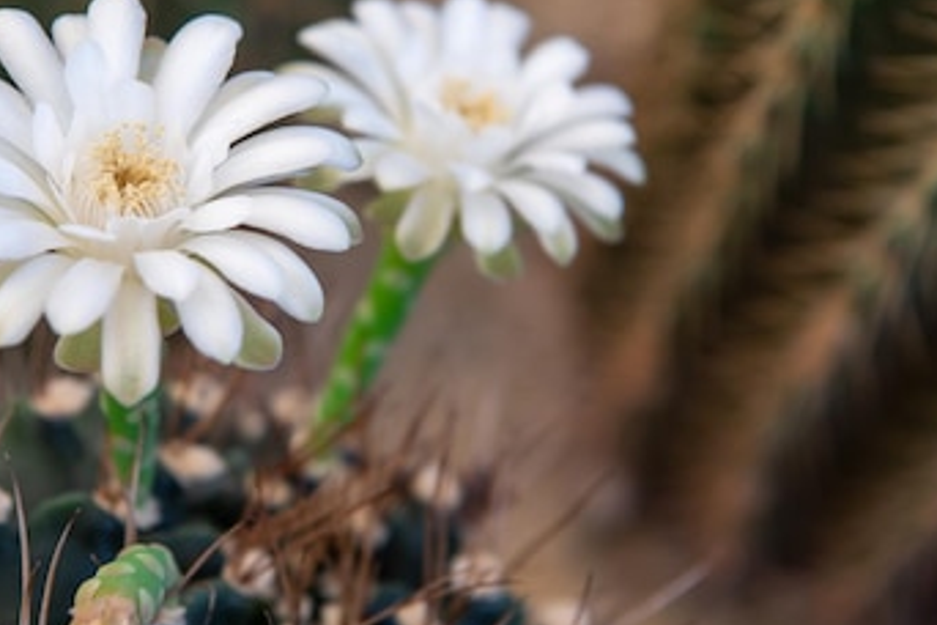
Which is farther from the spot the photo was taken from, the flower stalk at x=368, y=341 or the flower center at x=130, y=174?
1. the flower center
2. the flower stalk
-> 2
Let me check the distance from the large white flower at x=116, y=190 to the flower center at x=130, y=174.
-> 0.003 metres
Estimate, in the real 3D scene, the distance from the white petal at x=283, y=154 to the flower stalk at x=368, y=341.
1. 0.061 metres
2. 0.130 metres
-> 1
